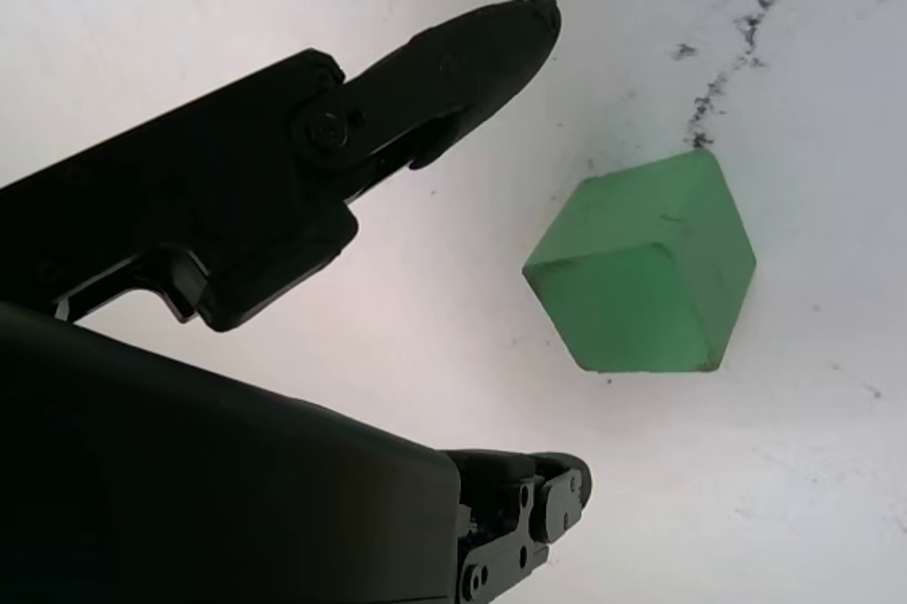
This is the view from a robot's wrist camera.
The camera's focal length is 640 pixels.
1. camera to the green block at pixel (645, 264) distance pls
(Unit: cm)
It's about 17.2 cm away.
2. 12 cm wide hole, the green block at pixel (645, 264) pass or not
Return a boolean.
True
